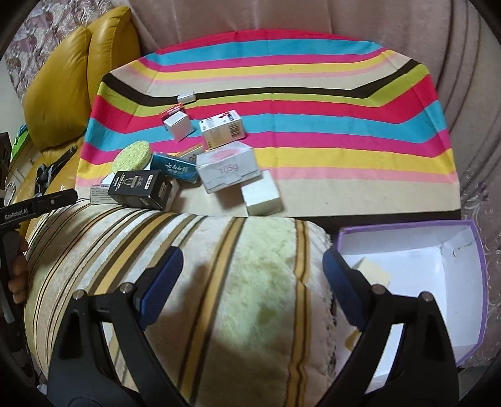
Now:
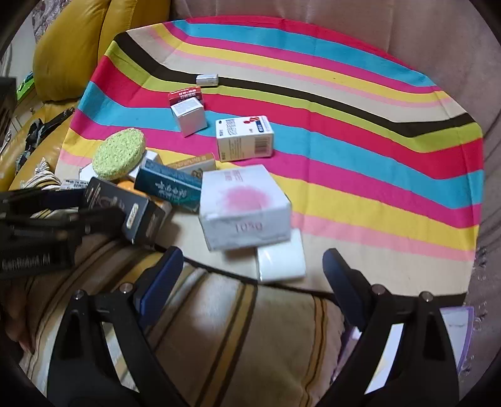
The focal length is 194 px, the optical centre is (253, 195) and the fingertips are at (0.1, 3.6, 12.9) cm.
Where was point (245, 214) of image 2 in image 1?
[224, 160]
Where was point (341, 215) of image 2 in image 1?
[306, 162]
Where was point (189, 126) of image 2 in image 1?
[180, 133]
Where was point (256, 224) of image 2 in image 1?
[233, 166]
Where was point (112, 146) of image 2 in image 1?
[126, 156]
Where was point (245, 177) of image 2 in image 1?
[225, 147]
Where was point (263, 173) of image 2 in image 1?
[238, 143]
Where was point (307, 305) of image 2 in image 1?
[288, 220]
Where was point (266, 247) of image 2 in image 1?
[247, 184]
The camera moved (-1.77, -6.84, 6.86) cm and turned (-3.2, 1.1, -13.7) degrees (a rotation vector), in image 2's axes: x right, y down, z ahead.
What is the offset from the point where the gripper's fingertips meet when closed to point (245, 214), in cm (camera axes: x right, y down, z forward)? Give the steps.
Same point in image 1: (224, 160)
Lens distortion: small
With the camera's turn undone = (224, 160) rotated by (3.2, -1.1, 13.7) degrees = (230, 142)
Shift in y = 142 - 214 = -72 px
Pixels from centre = 142 - 195 = -53 px
Depth = (focal length * move down - pixels from centre * move ahead) / shift = (194 * (-6.84) - (-53) * 6.86) / (-72) = (-1326.96 - (-363.58)) / (-72) = -963.38 / (-72) = 13.4 cm
Right of the camera = (x - centre x) * depth / focal length = (245 - 253) * 13.4 / 194 = -0.6 cm
Down from the camera = (y - centre y) * depth / focal length = (214 - 195) * 13.4 / 194 = 1.3 cm
From the fingertips = (right, down, depth) - fingertips = (-0.6, 1.3, 13.4) - (0.1, 3.6, 12.9) = (-0.7, -2.3, 0.5) cm
Between the fingers? no
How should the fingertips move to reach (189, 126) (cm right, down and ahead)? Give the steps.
Same point in image 1: (180, 133)
Lens distortion: too large to triangulate
Estimated depth ≈ 25.9 cm
Right of the camera ≈ -9.3 cm
Down from the camera ≈ -10.0 cm
From the fingertips = (right, down, depth) - fingertips = (-9.3, -10.0, 25.9) - (0.1, 3.6, 12.9) = (-9.4, -13.6, 13.0) cm
Between the fingers? no
